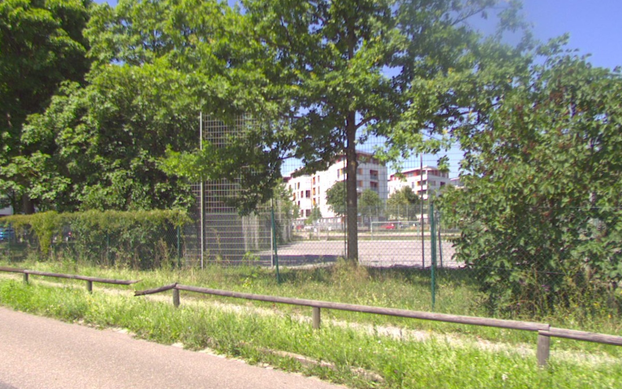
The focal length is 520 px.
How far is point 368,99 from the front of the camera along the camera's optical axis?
43.6ft

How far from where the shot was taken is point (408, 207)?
17541 millimetres

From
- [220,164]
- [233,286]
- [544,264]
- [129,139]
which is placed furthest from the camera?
[129,139]

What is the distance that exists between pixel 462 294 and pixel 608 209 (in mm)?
2933

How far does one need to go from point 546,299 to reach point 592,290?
26.3 inches

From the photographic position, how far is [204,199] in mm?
21650

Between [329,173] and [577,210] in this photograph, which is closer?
[577,210]

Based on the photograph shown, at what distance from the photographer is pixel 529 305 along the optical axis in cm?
794

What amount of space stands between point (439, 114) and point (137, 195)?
10855 millimetres

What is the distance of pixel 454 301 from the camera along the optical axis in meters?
10.0

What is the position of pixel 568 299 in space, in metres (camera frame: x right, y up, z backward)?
(3.98, -1.60, -8.55)

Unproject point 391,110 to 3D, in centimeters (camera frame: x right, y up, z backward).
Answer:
(203, 208, -1373)

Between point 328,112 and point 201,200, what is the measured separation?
5402 mm

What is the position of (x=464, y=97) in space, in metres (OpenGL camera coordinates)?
(3.86, 2.38, -13.83)

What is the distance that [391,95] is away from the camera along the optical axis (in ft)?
43.5

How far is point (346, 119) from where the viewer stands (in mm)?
14071

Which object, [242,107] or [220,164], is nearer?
[220,164]

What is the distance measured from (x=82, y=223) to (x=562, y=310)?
14.7m

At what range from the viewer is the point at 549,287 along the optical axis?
24.7 feet

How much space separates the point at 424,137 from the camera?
36.5ft

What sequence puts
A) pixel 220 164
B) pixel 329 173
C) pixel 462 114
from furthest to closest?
pixel 329 173 → pixel 462 114 → pixel 220 164

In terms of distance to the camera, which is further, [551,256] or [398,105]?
[398,105]

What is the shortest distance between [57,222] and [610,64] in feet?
45.9
